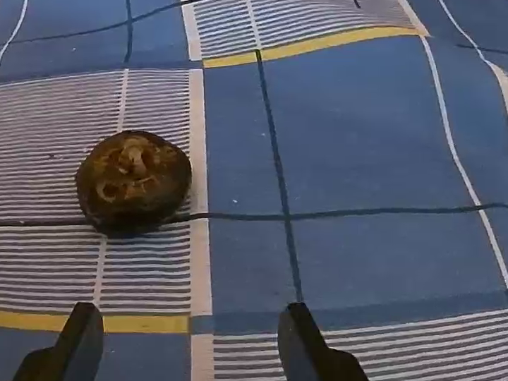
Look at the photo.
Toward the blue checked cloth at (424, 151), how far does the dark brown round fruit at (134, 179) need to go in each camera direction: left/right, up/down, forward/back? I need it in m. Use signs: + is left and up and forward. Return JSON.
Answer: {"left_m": -0.139, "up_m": 0.016, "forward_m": 0.027}
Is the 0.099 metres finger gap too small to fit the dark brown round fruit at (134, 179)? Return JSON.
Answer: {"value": false}
